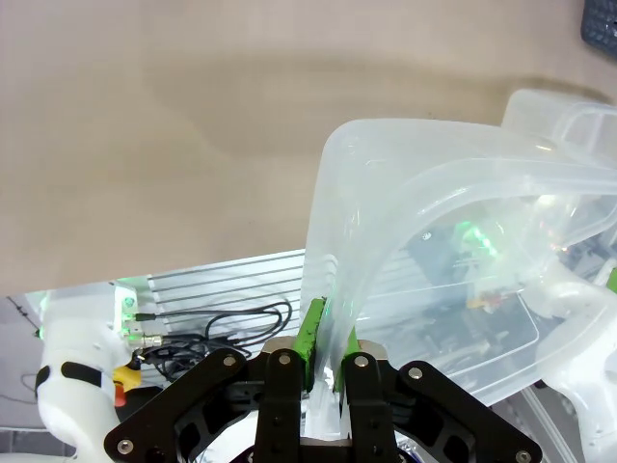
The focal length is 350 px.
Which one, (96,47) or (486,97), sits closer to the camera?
(96,47)

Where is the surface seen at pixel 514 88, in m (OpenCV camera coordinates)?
(0.241, -0.174, 0.335)

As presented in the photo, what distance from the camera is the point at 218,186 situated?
31.1cm

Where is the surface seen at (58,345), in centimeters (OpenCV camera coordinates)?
(-33.7, 14.7, 36.9)

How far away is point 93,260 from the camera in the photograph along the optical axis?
1.031ft

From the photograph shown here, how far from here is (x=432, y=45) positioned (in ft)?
0.92

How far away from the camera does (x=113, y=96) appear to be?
0.23m

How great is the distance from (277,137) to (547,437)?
2.953 feet

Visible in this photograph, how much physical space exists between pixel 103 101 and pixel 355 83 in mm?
212

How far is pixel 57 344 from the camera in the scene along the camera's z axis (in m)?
0.37

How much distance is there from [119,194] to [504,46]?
16.42 inches

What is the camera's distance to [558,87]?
351mm

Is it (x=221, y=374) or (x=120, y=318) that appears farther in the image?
(x=120, y=318)

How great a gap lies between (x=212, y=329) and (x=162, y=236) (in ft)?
1.22

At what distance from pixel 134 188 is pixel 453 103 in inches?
12.77

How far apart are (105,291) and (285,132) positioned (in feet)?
1.25

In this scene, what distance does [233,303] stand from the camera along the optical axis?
2.055 feet

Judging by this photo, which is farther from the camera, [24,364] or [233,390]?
[24,364]

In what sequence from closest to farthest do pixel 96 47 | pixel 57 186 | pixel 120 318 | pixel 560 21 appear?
pixel 96 47
pixel 57 186
pixel 560 21
pixel 120 318

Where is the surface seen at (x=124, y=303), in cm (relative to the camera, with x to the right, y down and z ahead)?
(-29.4, 10.6, 50.0)

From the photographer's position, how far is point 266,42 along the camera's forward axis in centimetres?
24.2

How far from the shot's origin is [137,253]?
0.33m

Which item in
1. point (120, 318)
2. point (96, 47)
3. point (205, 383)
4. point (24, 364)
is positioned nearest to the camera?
point (205, 383)
